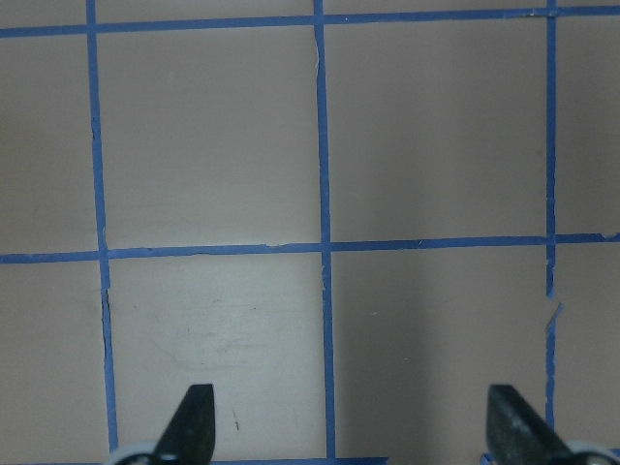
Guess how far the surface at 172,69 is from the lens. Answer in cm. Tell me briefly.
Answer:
Along the camera's viewing axis, the surface at 172,69 is 47.1cm out.
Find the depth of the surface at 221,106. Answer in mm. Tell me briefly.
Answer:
Measured from the camera, the surface at 221,106 is 473mm away.
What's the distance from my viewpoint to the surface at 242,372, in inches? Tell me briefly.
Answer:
The camera sees the surface at 242,372 at a depth of 19.3in.
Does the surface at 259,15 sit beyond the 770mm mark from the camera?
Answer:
no
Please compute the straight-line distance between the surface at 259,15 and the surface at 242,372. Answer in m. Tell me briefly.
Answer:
The estimated distance from the surface at 242,372 to the surface at 259,15 is 0.379m.
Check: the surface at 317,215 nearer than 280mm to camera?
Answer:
no
